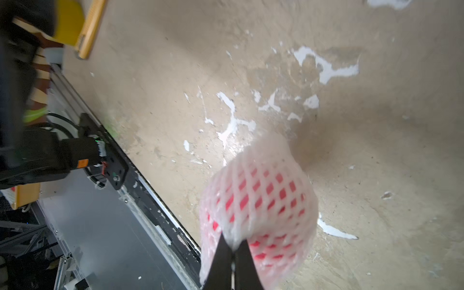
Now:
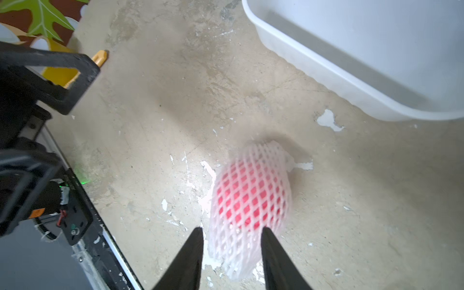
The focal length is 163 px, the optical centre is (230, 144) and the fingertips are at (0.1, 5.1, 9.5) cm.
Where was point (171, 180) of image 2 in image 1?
[189, 119]
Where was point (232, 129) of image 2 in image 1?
[249, 45]
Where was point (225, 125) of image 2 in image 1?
[240, 43]
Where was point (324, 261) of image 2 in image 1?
[369, 184]
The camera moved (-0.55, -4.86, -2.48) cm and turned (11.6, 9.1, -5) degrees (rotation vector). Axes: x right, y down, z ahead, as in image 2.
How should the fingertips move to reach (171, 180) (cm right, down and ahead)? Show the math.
Match in image 1: (189, 119)
Lens distortion: small, but non-square pixels can throw off triangulation
Depth by eye ≈ 27.4 cm
Right of the camera ≈ -10.0 cm
Down from the camera ≈ 5.6 cm
Offset = (right, down, depth) - fingertips = (-10.0, 5.6, 27.4) - (0.1, 5.1, 9.5) = (-10.1, 0.5, 17.9) cm
If I closed now, would that point be between the fingertips? no
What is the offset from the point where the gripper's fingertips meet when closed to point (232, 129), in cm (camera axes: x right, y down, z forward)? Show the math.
Match in image 1: (249, 45)
Lens distortion: small, but non-square pixels can throw off triangulation
Depth by eye ≈ 24.5 cm
Right of the camera ≈ 0.3 cm
Down from the camera ≈ -2.1 cm
Offset = (right, down, depth) - fingertips = (0.3, -2.1, 24.5) - (0.1, 5.1, 9.5) = (0.2, -7.2, 15.0) cm
If I closed now, would that point be between the fingertips? no
